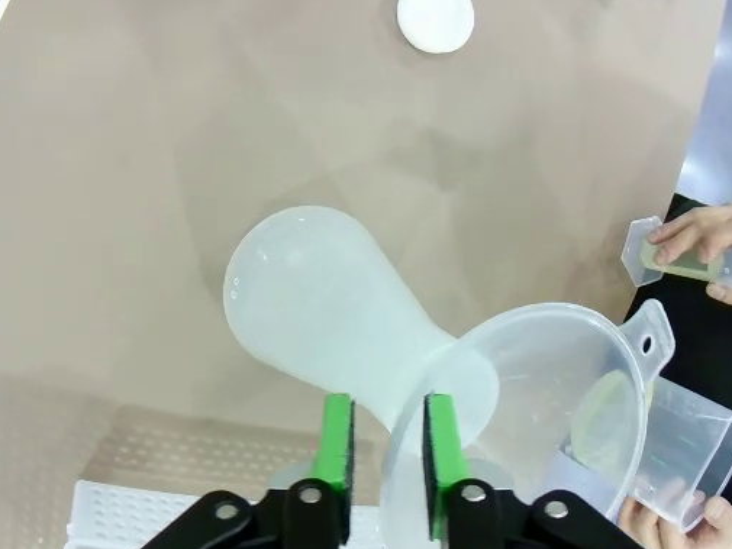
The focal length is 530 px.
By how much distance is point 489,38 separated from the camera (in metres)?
0.348

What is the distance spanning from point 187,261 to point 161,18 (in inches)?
5.58

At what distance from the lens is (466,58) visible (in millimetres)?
345

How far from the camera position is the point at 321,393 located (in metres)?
0.363

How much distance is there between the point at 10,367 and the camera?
0.258 meters

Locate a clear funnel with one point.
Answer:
(542, 377)

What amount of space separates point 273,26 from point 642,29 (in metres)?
0.361

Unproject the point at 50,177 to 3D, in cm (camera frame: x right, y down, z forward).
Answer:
(-17.1, -5.4, 24.6)

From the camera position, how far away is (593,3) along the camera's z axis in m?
0.383

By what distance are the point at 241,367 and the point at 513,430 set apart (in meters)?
0.207

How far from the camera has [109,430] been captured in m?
0.297

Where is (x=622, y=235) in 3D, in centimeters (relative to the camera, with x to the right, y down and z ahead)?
(25.3, -4.0, 47.6)

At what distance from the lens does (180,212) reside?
0.940 ft

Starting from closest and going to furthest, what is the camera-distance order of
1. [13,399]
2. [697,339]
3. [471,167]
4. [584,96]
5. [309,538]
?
[309,538] < [13,399] < [471,167] < [584,96] < [697,339]

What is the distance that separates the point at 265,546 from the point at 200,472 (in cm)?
27.8

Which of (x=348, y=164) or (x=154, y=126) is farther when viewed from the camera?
(x=348, y=164)

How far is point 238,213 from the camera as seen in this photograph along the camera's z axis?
30.3 cm

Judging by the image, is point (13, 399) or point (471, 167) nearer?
point (13, 399)

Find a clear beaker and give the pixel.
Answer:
(687, 448)
